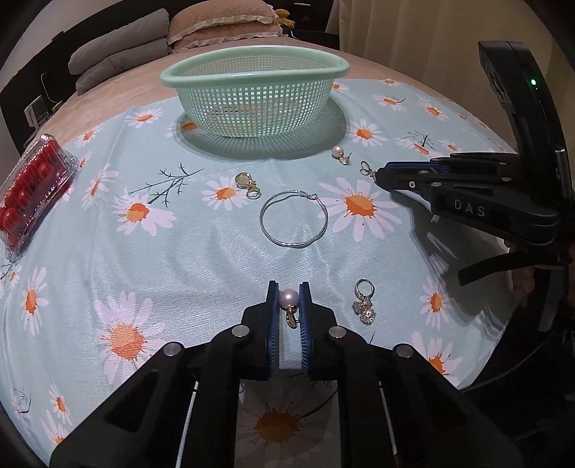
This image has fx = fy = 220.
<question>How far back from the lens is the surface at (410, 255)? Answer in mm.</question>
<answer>approx. 140 mm</answer>
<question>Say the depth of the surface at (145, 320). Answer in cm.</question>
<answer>approx. 10.3 cm</answer>
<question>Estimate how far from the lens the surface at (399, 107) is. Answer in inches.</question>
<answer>approx. 11.2 in</answer>
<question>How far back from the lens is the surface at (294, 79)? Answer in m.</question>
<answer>approx. 0.137 m</answer>
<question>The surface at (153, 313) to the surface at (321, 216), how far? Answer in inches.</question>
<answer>approx. 5.0 in</answer>
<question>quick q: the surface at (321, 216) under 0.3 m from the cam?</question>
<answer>yes</answer>
